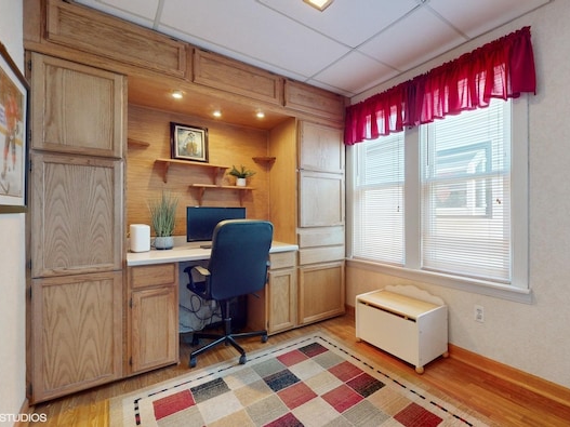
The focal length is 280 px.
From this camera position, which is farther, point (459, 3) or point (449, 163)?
point (449, 163)

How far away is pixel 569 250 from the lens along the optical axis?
158cm

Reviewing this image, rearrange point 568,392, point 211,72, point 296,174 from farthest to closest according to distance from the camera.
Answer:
point 296,174 > point 211,72 > point 568,392

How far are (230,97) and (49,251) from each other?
1.70 meters

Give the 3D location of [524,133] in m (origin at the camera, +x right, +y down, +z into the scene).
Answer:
(1.64, -0.55, 1.77)

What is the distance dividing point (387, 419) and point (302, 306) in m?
1.35

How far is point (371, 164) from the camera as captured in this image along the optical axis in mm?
2957

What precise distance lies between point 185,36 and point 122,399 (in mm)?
2576

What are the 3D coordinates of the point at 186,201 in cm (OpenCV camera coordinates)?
(-99, -12, 288)

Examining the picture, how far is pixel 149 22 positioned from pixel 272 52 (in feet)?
2.95

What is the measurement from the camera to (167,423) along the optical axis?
163 cm

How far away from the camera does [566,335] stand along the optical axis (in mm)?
1593

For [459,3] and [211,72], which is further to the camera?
[211,72]

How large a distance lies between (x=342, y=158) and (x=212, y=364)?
238cm

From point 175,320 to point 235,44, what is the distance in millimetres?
2214

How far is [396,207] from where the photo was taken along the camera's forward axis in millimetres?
2677

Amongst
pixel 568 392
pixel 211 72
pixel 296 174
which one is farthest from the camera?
pixel 296 174

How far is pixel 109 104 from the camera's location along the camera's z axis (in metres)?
1.99

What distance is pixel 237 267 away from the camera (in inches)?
86.2

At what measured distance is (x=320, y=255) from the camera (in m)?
2.96

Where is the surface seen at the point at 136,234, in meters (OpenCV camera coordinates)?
(-1.19, 0.17, 2.34)

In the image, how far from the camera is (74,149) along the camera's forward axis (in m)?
1.87

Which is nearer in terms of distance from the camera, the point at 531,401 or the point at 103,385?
the point at 531,401
